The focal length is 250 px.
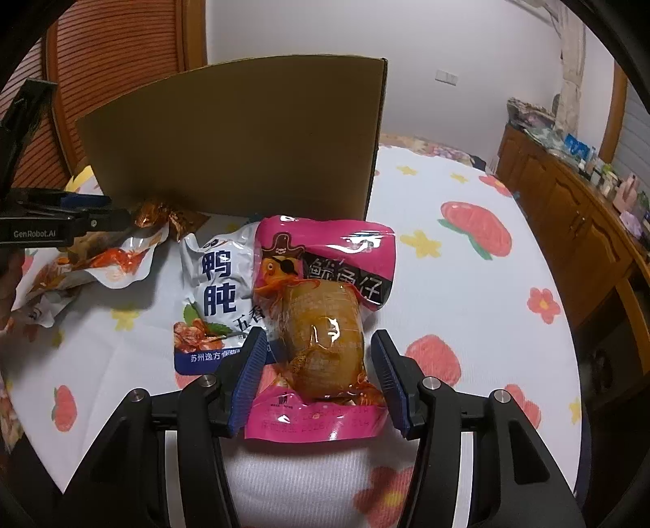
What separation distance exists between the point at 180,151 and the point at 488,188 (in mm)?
331

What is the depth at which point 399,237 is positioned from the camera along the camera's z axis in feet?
0.593

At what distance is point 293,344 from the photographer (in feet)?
0.312

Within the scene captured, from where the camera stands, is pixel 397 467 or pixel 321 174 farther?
pixel 321 174

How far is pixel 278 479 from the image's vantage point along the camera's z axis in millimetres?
80

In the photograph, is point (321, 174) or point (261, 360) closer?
point (261, 360)

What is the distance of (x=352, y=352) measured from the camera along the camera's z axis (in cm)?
9.3

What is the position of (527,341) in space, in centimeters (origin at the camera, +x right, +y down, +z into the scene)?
(13.9, 4.9, 11.8)

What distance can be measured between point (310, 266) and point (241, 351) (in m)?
0.051

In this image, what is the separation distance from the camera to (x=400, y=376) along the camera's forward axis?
7.9 centimetres

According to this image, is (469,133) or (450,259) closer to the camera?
(450,259)

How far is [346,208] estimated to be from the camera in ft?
0.542

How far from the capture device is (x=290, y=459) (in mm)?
87

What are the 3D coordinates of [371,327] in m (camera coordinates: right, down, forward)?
(0.029, 0.032, 0.132)

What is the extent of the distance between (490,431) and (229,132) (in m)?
0.195

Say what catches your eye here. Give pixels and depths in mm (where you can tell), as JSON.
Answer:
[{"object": "wooden cabinets", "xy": [569, 203]}, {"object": "pink squid snack pouch", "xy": [325, 325], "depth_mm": 96}, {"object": "flowered bedspread", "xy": [467, 284], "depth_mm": 151}, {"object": "white duck gizzard pouch", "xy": [215, 293], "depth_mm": 124}]

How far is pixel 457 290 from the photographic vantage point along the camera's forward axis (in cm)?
14.8

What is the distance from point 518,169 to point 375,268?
6.231ft
